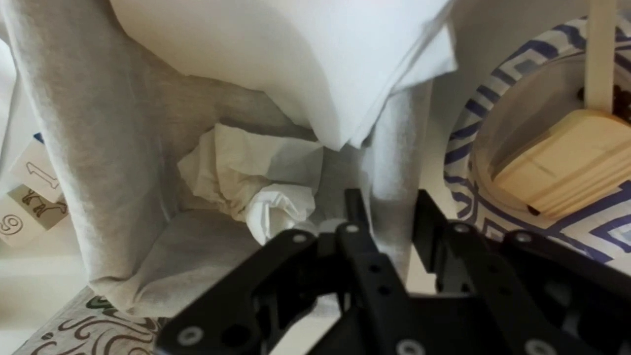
The estimated distance from the white-lined wicker basket near (111, 147) to point (200, 313) is 10.2 cm.
The white-lined wicker basket near (111, 147) is at a depth of 15.5 cm.
Checking point (435, 240) against point (64, 265), the farther from the camera turns out to be point (64, 265).
Looking at point (357, 105) and point (200, 313), the one further back is point (357, 105).
The z-distance from the camera to point (411, 207) is 15.4 cm.
The Euclidean distance from point (357, 105) to point (41, 56) measures 11.7 cm.
In camera coordinates, point (577, 186) has a depth of 21.9 cm.
Measured from the camera, point (41, 56) is 12.6 cm away.
